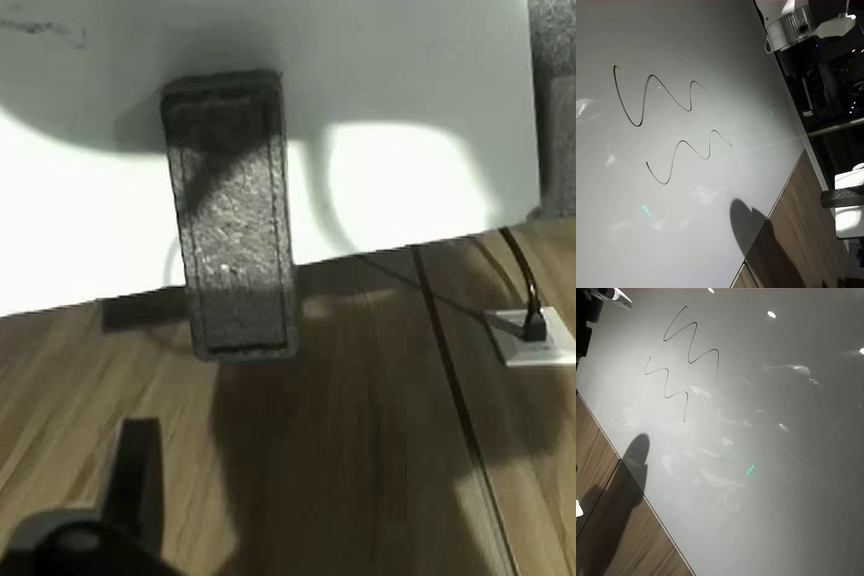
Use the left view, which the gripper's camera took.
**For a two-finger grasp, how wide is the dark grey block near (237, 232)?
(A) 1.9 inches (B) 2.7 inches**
(A)

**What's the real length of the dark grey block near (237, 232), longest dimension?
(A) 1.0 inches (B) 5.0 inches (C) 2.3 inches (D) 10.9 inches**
(B)

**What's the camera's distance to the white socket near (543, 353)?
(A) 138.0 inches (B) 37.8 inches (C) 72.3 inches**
(B)

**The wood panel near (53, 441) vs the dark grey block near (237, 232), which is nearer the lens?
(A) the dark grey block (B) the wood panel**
(A)

